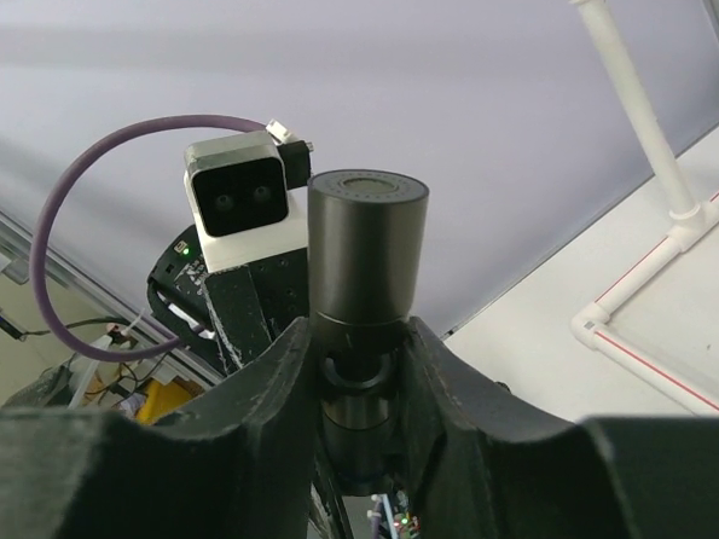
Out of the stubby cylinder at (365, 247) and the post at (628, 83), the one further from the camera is the post.
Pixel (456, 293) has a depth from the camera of 82.7 cm.
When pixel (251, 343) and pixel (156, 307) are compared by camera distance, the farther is pixel (156, 307).
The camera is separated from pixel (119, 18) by 60.0 cm.
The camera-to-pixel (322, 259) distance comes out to 11.1 cm.
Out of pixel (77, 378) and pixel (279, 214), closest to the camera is pixel (279, 214).
